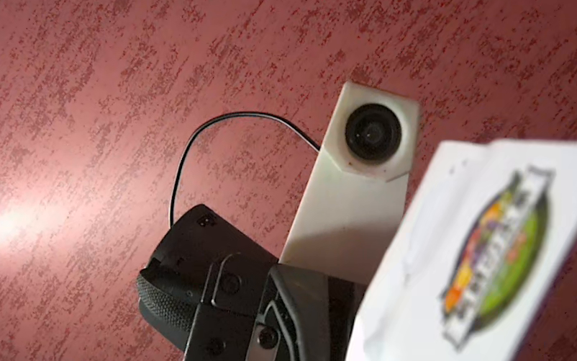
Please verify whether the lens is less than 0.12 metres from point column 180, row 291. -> no
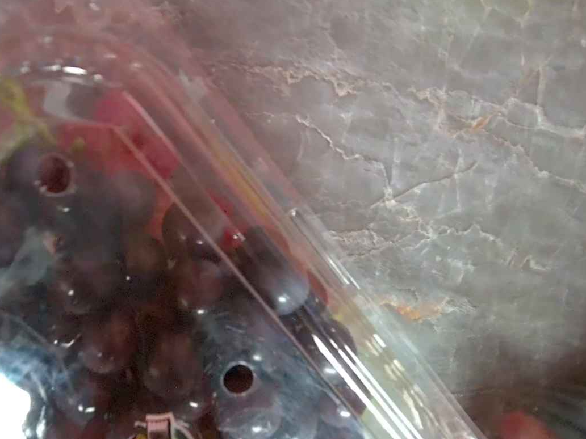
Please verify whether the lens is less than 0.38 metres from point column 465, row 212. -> yes
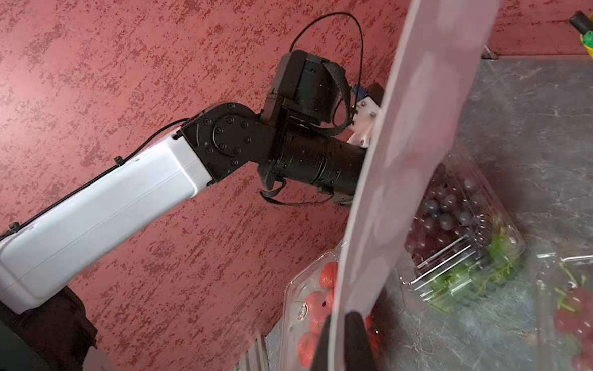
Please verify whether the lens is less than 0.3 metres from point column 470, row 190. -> no
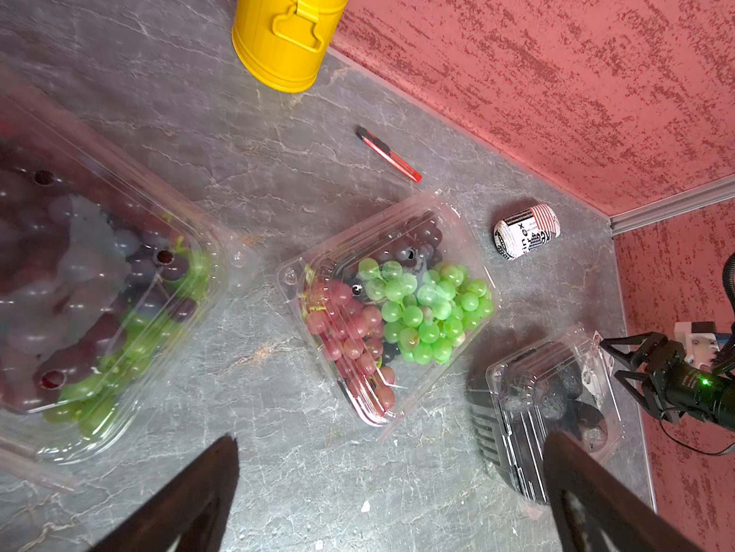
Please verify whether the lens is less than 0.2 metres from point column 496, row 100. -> no
